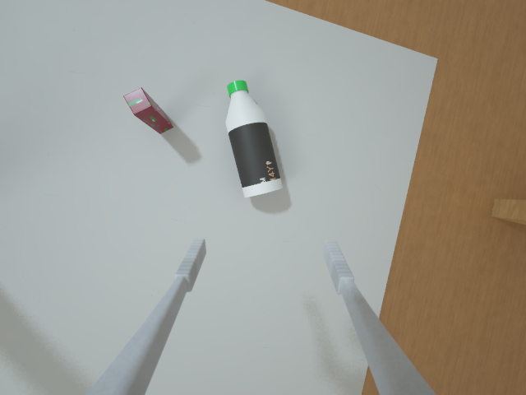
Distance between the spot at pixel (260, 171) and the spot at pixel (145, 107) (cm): 15.9 centimeters
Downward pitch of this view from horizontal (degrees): 83 degrees
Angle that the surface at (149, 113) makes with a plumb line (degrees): 0 degrees
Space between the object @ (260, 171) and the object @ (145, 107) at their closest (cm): 8.2 centimeters
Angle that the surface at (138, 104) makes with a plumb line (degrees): 90 degrees
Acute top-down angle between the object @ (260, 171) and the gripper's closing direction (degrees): 75 degrees
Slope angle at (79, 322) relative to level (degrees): 0 degrees
